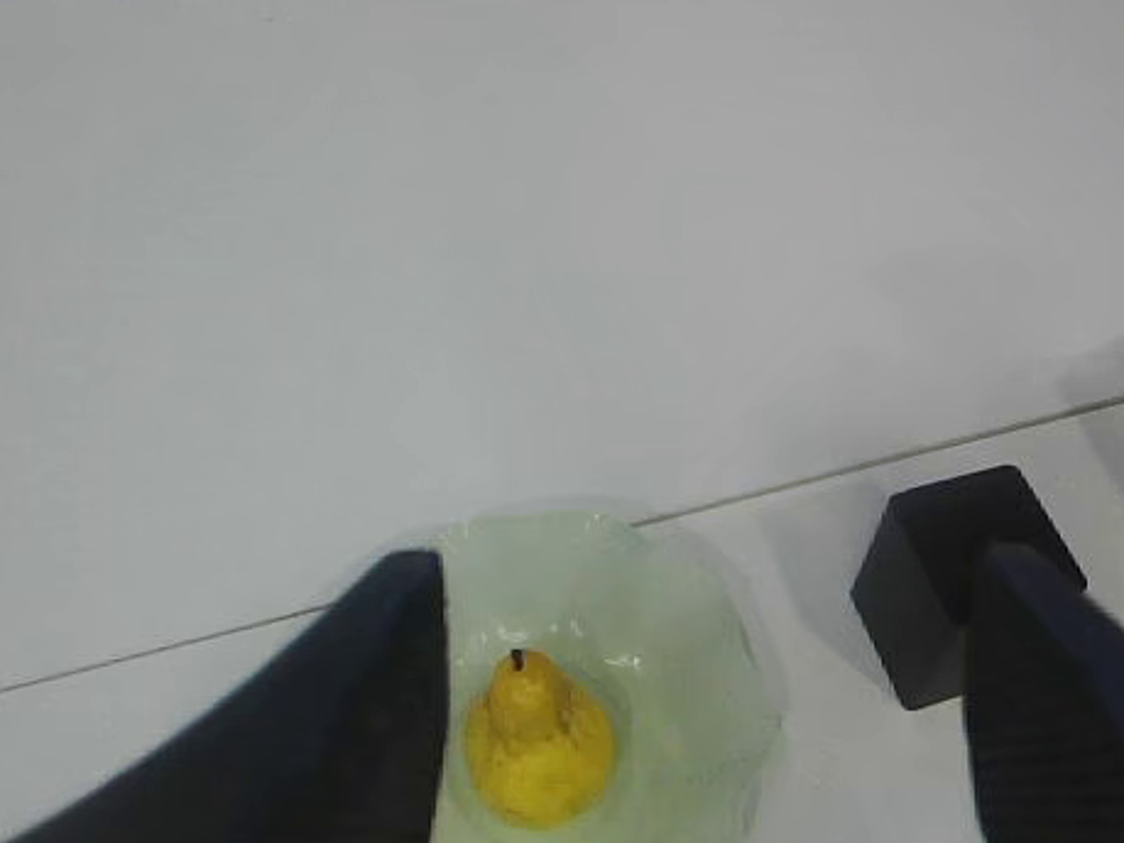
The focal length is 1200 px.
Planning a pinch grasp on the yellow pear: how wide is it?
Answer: 7 cm
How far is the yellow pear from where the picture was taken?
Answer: 55 cm
